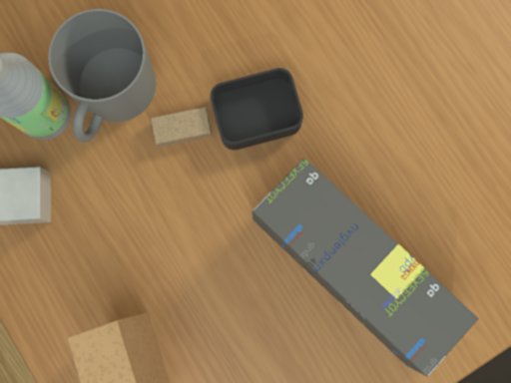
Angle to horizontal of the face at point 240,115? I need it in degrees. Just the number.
0
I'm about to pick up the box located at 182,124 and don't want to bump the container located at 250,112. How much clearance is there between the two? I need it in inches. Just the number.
0.3
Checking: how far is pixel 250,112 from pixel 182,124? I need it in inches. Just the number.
2.9
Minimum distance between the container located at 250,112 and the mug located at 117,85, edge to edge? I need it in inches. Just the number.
2.4
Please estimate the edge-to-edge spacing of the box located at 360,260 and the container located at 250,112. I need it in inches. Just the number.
1.6
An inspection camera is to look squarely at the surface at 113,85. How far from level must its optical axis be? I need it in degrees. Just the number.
90
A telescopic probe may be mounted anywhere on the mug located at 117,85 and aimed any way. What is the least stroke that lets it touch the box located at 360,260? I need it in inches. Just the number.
6.4
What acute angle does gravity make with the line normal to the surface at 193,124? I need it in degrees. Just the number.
0
